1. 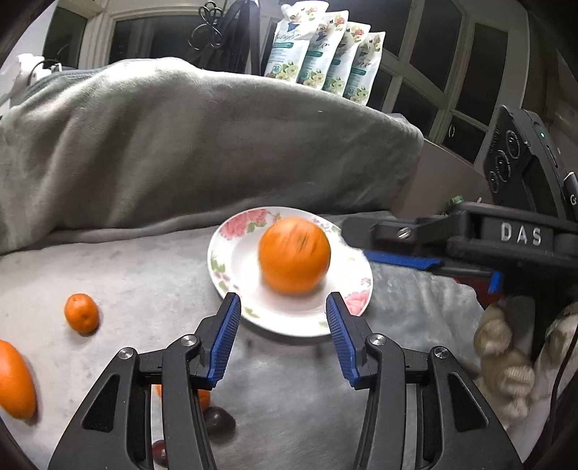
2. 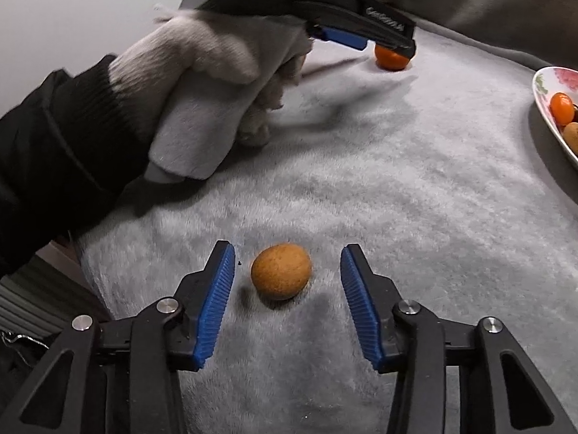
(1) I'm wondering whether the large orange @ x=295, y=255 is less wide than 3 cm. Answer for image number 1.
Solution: No
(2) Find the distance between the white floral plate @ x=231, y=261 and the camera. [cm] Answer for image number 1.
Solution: Depth: 22.5 cm.
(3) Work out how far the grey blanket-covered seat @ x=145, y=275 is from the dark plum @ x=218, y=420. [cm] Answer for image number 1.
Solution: Estimated: 16.2 cm.
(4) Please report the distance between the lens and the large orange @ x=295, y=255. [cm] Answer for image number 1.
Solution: 19.4 cm.
